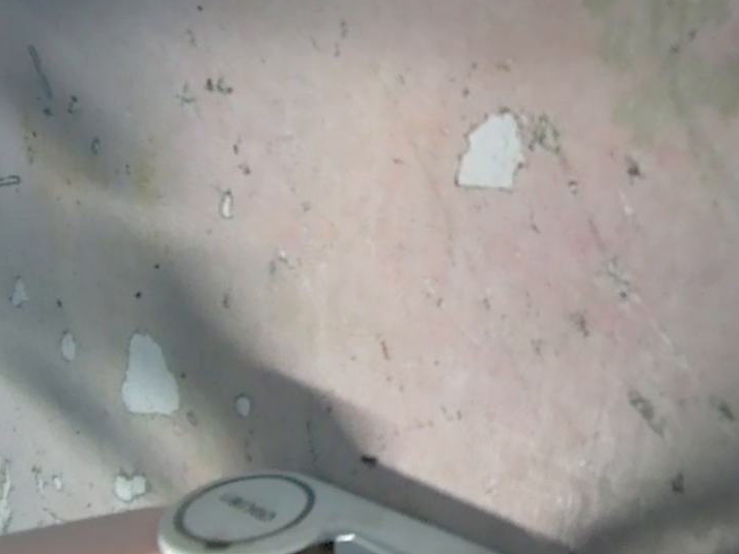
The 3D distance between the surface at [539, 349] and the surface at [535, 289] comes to 8 millimeters.
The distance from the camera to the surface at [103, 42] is 162 millimeters.
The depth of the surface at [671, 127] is 79 millimeters.
